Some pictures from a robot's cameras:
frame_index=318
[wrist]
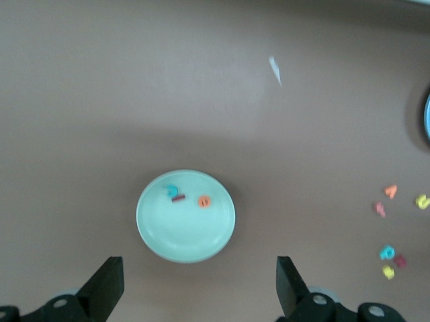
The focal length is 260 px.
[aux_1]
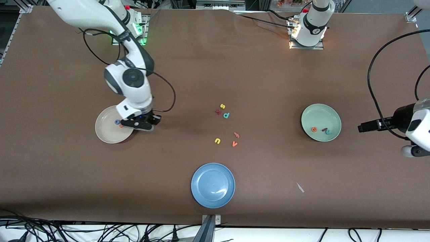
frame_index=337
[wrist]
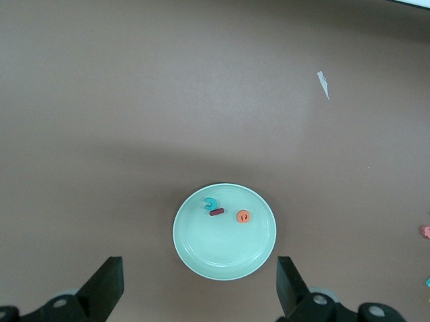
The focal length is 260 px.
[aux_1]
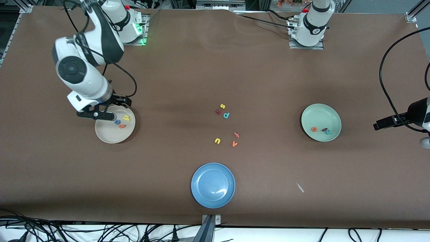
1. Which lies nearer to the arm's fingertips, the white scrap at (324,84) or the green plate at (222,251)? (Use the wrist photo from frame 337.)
the green plate
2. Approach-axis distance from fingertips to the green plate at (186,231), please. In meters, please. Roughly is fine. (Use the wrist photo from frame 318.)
0.38m
